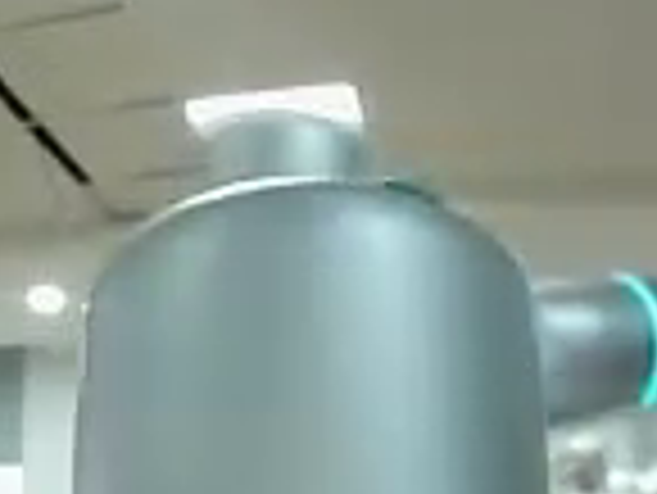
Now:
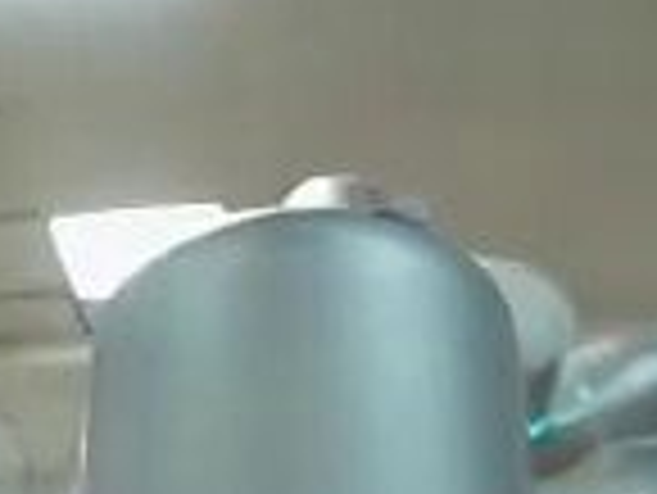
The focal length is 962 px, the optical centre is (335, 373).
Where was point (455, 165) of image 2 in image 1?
[580, 43]
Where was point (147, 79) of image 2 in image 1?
out of view
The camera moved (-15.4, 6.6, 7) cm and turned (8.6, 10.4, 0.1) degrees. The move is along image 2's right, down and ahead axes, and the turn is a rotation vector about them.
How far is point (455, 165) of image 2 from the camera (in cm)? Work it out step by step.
Match in image 1: (580, 43)
Lens distortion: too large to triangulate
Depth ≈ 310.6 cm
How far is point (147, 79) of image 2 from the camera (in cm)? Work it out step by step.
Match in image 1: out of view, so can't triangulate
Depth ≈ 253.3 cm
